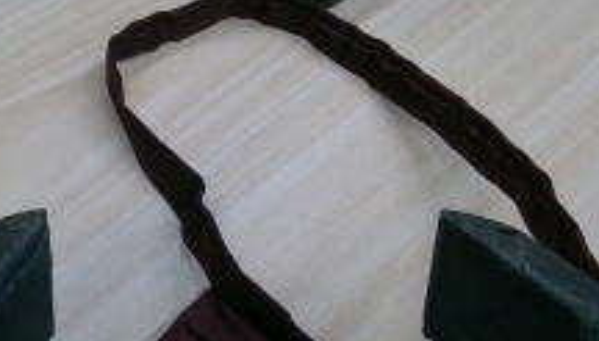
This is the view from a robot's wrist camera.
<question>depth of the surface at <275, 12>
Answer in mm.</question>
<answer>I'd say 221 mm.</answer>
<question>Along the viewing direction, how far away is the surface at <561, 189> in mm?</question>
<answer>201 mm, roughly.</answer>
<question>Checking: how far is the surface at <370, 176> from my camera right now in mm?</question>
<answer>It's 190 mm away.</answer>
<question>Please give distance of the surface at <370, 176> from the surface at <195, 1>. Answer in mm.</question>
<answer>Looks like 88 mm.</answer>
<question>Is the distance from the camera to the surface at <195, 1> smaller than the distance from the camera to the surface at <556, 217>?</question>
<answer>No.</answer>
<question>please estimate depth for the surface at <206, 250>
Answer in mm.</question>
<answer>I'd say 160 mm.</answer>
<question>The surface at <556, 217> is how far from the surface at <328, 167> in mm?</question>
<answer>It's about 65 mm.</answer>
